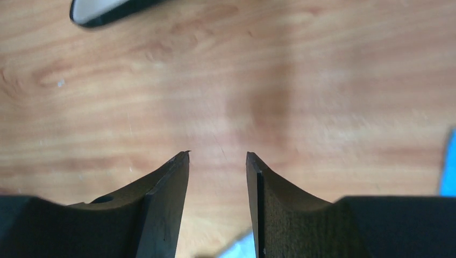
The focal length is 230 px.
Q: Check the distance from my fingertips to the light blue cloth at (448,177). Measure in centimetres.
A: About 16.6 centimetres.
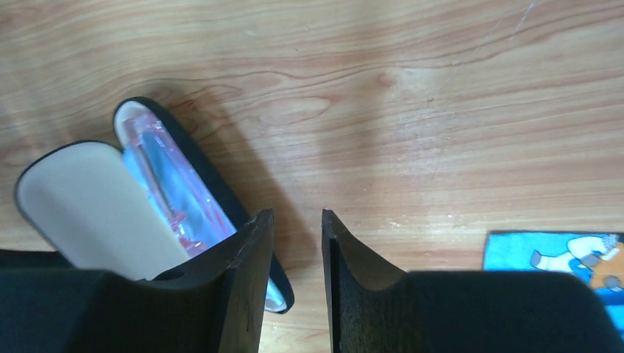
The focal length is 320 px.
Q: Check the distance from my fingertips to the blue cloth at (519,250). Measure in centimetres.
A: About 13.8 centimetres.
